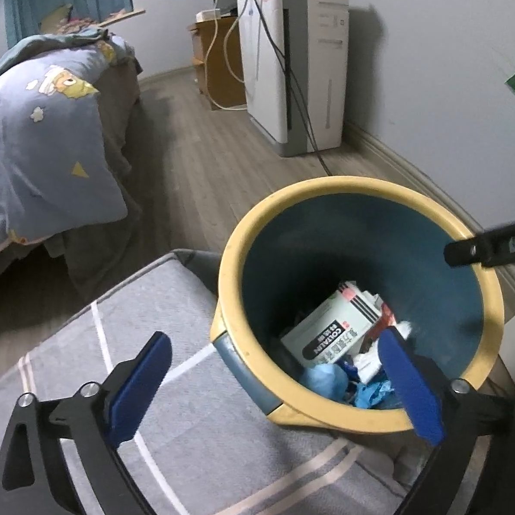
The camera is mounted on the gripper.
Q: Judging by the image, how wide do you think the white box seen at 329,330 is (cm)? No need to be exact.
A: around 7 centimetres
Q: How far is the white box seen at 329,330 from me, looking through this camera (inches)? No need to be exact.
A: around 13 inches
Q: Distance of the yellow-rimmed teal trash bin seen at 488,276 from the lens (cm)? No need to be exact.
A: around 19 centimetres
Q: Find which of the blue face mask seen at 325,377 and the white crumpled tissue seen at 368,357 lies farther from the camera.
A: the white crumpled tissue
